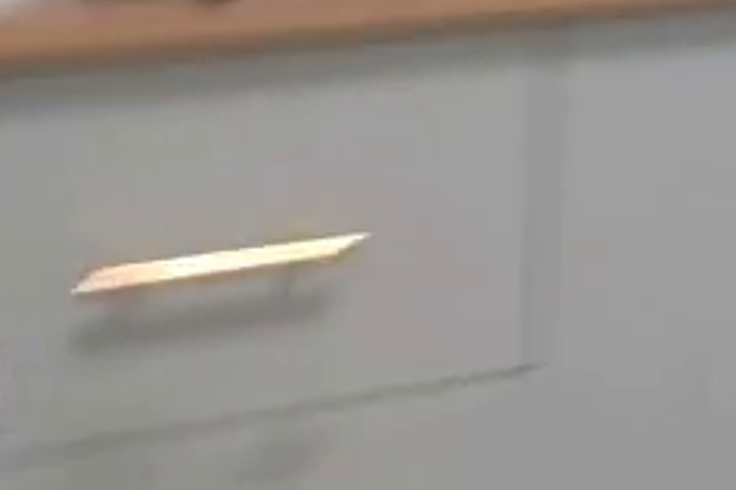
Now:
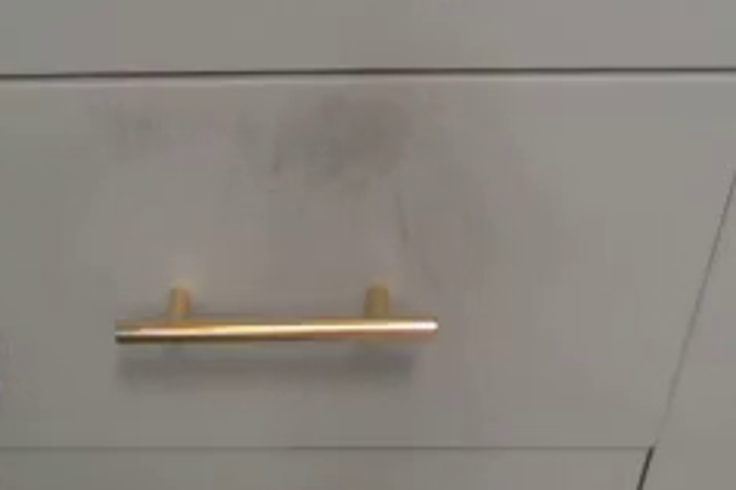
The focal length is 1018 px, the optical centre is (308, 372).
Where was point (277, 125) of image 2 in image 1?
[256, 446]
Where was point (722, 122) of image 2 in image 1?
[531, 401]
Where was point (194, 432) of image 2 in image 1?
out of view
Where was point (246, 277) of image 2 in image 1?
out of view
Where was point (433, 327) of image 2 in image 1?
out of view
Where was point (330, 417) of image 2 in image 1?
out of view
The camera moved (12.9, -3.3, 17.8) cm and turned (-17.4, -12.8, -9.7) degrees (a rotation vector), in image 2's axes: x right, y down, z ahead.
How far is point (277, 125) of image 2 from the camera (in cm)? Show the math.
In image 1: (256, 446)
Lens distortion: small
Without the rotation = (256, 446) rotated by (17.4, 12.8, 9.7) degrees = (502, 141)
Parallax in x = 502 - 277 = 225 px
Pixels from centre = 502 - 308 = 194 px
Depth = (focal length × move right - pixels from centre × move ahead) / parallax = (1018 × 12.9 - 194 × 17.8) / 225 = (13132.2 - 3453.2) / 225 = 9679 / 225 = 43.0 cm
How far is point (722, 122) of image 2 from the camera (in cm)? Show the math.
In image 1: (531, 401)
Lens distortion: small
Without the rotation = (531, 401) rotated by (17.4, 12.8, 9.7) degrees = (818, 138)
Parallax in x = 818 - 722 = 96 px
Pixels from centre = 818 - 308 = 510 px
Depth = (focal length × move right - pixels from centre × move ahead) / parallax = (1018 × 12.9 - 510 × 17.8) / 96 = (13132.2 - 9078) / 96 = 4054.2 / 96 = 42.2 cm
